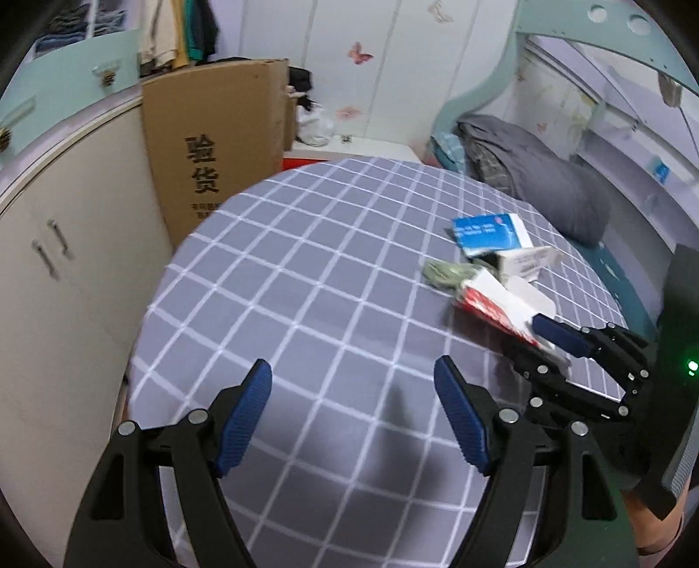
Q1. I'm wondering how far the tablecloth at [306, 306] is from the surface at [262, 223]. Answer in mm. No need to be exact.
A1. 100

Q2. What's the 3D distance the surface at [240, 105] to the surface at [250, 352], in mm? No need to be exact.
A2. 758

Q3. The tablecloth at [306, 306] — depth, in mm? No need to be exact.
A3. 178

